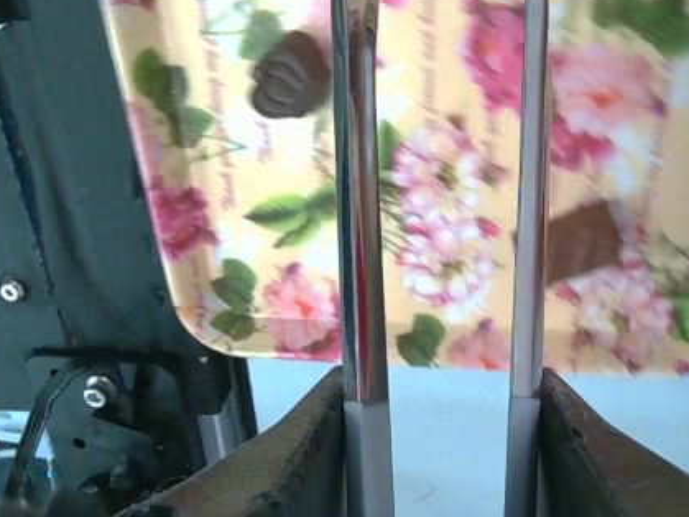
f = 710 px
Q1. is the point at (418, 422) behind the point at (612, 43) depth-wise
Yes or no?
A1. yes

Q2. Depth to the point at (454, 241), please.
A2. Close to 26.3 cm.

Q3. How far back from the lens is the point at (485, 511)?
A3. Roughly 33.1 cm from the viewpoint.

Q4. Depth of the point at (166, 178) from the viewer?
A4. 27.0 cm or so.

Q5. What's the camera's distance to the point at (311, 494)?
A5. I'd say 9.6 cm.

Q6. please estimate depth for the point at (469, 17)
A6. I'd say 22.4 cm.

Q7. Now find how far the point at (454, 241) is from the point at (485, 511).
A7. 14.8 cm

